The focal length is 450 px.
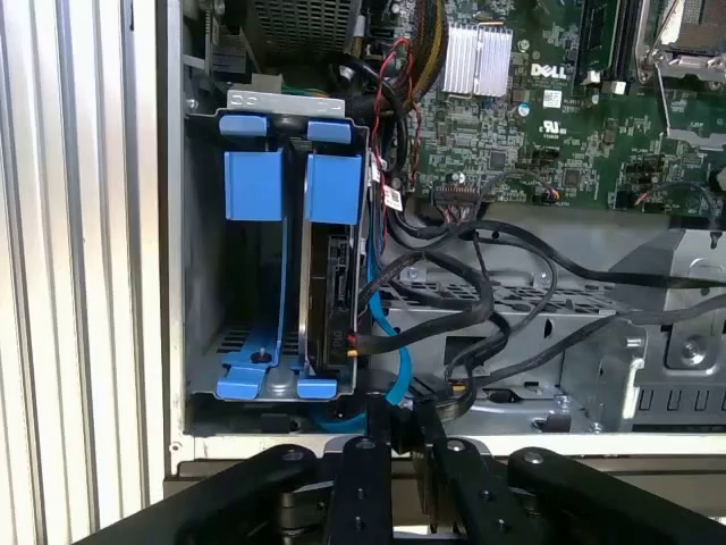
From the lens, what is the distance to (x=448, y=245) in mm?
326

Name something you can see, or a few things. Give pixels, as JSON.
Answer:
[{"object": "thin blue cable", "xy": [404, 371]}]

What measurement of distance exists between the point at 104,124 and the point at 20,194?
0.07m

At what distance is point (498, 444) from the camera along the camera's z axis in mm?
190

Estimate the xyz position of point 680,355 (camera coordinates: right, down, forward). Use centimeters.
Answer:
(19.5, 4.8, 27.3)

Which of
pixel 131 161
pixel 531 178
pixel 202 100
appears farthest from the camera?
pixel 531 178

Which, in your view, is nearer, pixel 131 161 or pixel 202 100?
pixel 202 100

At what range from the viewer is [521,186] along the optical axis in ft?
1.08

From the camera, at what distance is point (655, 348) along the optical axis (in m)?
0.27

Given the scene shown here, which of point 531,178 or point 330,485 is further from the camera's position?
point 531,178

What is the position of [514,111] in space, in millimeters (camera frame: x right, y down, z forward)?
(107, -118, 315)

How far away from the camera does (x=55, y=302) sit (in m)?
0.31

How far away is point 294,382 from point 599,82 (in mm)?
286

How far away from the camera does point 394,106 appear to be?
0.797 ft

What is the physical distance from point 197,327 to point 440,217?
193 mm

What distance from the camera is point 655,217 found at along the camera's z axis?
35.3 cm

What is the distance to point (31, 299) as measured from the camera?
0.31 meters

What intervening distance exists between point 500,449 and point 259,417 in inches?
4.04
